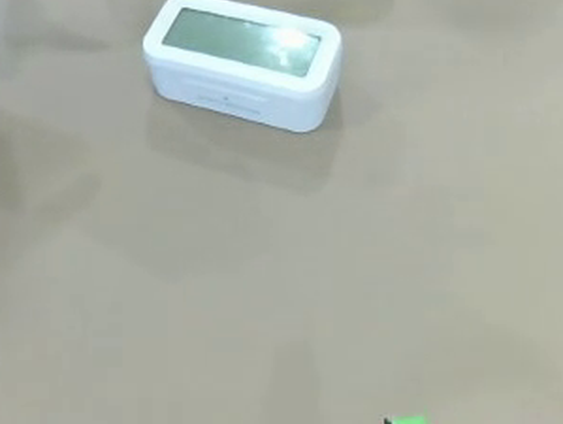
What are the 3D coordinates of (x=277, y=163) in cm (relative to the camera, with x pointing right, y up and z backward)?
(-0.2, 3.5, -48.2)

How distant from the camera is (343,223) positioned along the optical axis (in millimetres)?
460

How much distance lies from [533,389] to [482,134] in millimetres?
188

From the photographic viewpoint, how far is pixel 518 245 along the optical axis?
1.478ft

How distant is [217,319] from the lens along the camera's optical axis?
1.408 ft

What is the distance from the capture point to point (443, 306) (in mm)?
431

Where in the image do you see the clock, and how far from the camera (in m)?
[241, 61], 0.467 m

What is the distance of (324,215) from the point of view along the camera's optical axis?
0.463 metres

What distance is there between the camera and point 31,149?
0.493 m

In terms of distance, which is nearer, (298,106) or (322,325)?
(322,325)

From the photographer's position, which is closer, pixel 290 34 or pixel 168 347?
pixel 168 347

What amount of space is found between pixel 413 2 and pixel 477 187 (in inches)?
7.08

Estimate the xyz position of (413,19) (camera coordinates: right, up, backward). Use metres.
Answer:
(0.111, 0.158, -0.545)

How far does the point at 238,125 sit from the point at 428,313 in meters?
0.192

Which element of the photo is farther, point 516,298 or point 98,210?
point 98,210

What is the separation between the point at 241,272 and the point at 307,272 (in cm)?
4.3

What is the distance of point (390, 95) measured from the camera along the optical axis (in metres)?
0.509

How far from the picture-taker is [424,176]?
476 millimetres
